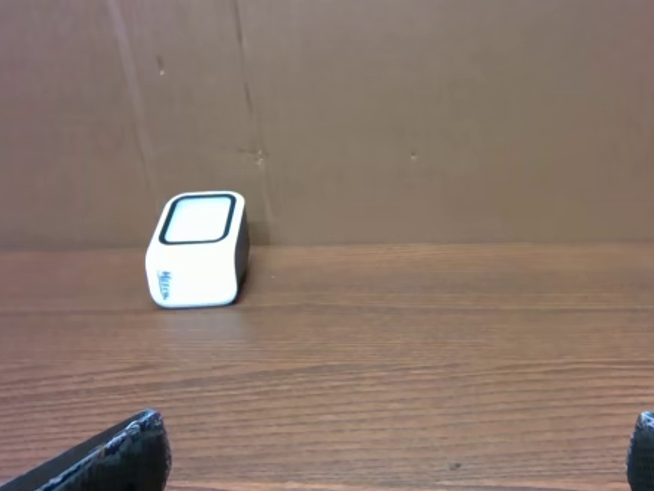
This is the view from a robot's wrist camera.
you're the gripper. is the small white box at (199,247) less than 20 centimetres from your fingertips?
No.
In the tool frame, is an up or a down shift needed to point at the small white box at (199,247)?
Down.
